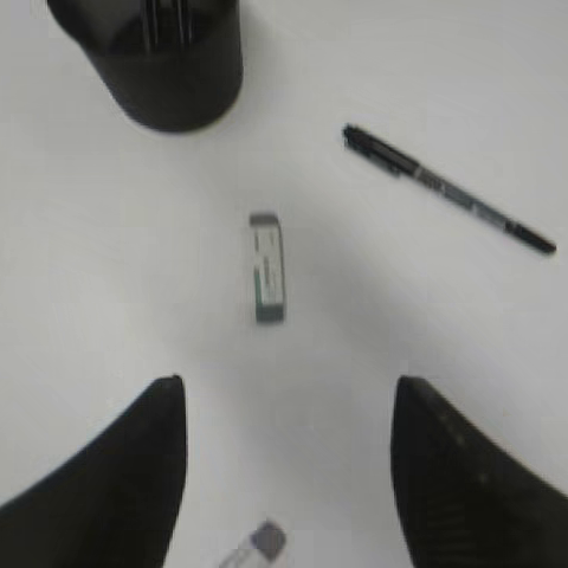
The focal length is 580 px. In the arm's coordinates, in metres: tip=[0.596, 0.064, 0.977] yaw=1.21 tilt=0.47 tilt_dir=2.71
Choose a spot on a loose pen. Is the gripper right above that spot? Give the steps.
Loose pen: pixel (447, 188)
Where the gripper would land: (273, 363)
Offset right in the picture ≈ 0.098 m
Offset up in the picture ≈ 0.100 m
Picture right, in the arm's axes = (cos(yaw), sin(yaw)) = (cos(1.21), sin(1.21)) = (0.353, 0.936)
Picture up, in the arm's axes = (-sin(yaw), cos(yaw)) = (-0.936, 0.353)
Move = offset right * picture right + offset up * picture up = 0.098 * (0.353, 0.936) + 0.100 * (-0.936, 0.353) = (-0.059, 0.127) m
New position = tip + move = (0.596, 0.064) + (-0.059, 0.127) = (0.537, 0.191) m
Length of the move = sqrt((-0.059)^2 + 0.127^2) = 0.140 m
Lined up (within 0.02 m)? 0.140 >= 0.02, so no
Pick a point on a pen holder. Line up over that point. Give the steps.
Pen holder: pixel (174, 60)
Where the gripper would land: (273, 363)
Offset right in the picture ≈ -0.052 m
Offset up in the picture ≈ 0.151 m
Picture right, in the arm's axes = (cos(yaw), sin(yaw)) = (cos(1.21), sin(1.21)) = (0.353, 0.936)
Picture up, in the arm's axes = (-sin(yaw), cos(yaw)) = (-0.936, 0.353)
Move = offset right * picture right + offset up * picture up = -0.052 * (0.353, 0.936) + 0.151 * (-0.936, 0.353) = (-0.160, 0.005) m
New position = tip + move = (0.596, 0.064) + (-0.160, 0.005) = (0.436, 0.069) m
Length of the move = sqrt((-0.160)^2 + 0.005^2) = 0.160 m
Lined up already (within 0.02 m)? 0.160 >= 0.02, so no
